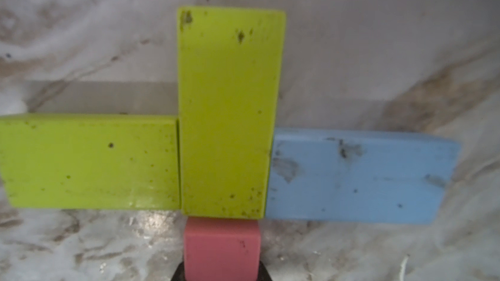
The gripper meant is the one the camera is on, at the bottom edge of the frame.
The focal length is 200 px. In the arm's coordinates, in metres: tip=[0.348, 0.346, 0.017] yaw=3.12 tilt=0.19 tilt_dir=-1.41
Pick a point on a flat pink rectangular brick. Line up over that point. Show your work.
Flat pink rectangular brick: at (221, 244)
Where the gripper would land: (222, 273)
Gap right in the image ≈ 0.000 m
Gap up in the image ≈ 0.028 m
Image right, in the arm's axes = (cos(yaw), sin(yaw)) = (cos(3.12), sin(3.12)) = (-1.000, 0.022)
Image up, in the arm's axes = (-sin(yaw), cos(yaw)) = (-0.022, -1.000)
Move = gap right × image right + gap up × image up = 0.000 × (-1.000, 0.022) + 0.028 × (-0.022, -1.000) = (-0.001, -0.028) m
Target = tip + move = (0.348, 0.346) + (-0.001, -0.028) = (0.347, 0.318) m
Distance to move = √((-0.001)² + (-0.028)²) = 0.028 m
Lined up before moving (within 0.02 m)? 0.028 ≥ 0.02, so no
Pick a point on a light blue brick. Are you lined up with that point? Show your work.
Light blue brick: at (359, 176)
Where the gripper would land: (222, 273)
Gap right in the image ≈ 0.046 m
Gap up in the image ≈ 0.052 m
Image right, in the arm's axes = (cos(yaw), sin(yaw)) = (cos(3.12), sin(3.12)) = (-1.000, 0.022)
Image up, in the arm's axes = (-sin(yaw), cos(yaw)) = (-0.022, -1.000)
Move = gap right × image right + gap up × image up = 0.046 × (-1.000, 0.022) + 0.052 × (-0.022, -1.000) = (-0.047, -0.051) m
Target = tip + move = (0.348, 0.346) + (-0.047, -0.051) = (0.301, 0.295) m
Distance to move = √((-0.047)² + (-0.051)²) = 0.069 m
Lined up (within 0.02 m)? 0.069 ≥ 0.02, so no
